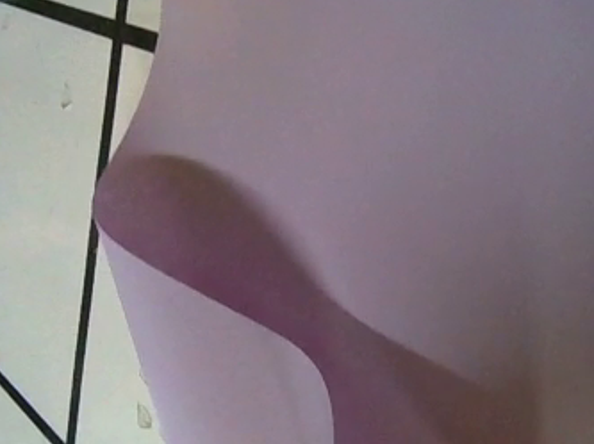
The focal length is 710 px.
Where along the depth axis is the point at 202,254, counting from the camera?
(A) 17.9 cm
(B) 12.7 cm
B
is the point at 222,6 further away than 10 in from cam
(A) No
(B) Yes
A
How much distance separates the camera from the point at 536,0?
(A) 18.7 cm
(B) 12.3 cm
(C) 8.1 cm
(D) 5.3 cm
C
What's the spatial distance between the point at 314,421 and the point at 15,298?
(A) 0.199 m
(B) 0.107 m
B
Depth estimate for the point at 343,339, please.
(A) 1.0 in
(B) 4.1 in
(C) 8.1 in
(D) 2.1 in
B
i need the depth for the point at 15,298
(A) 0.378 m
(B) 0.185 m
B
